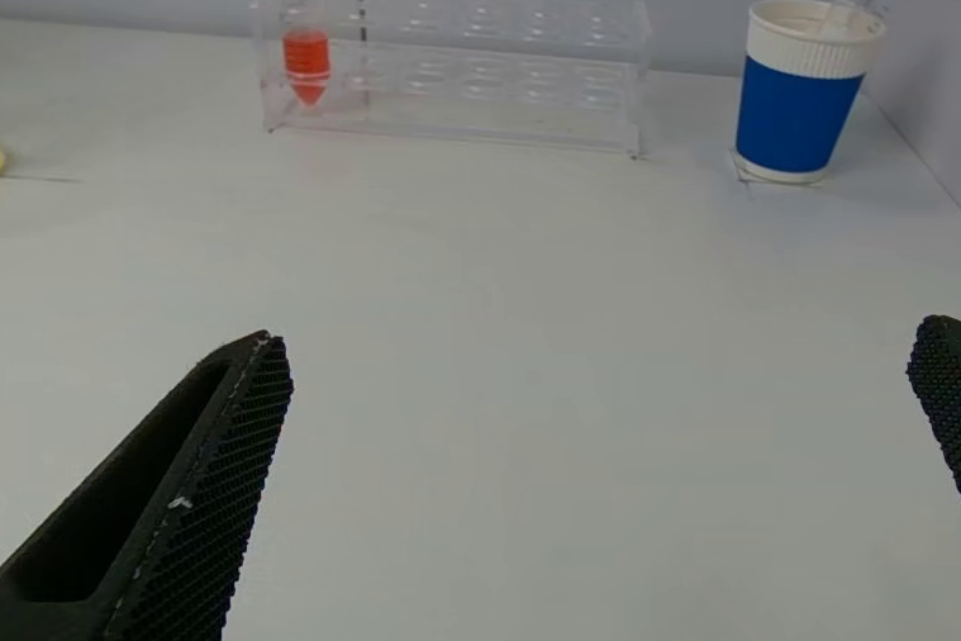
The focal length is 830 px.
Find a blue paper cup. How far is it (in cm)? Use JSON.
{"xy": [803, 67], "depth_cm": 45.7}
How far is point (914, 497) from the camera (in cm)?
30.4
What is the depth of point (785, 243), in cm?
44.9
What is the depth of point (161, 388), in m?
0.319
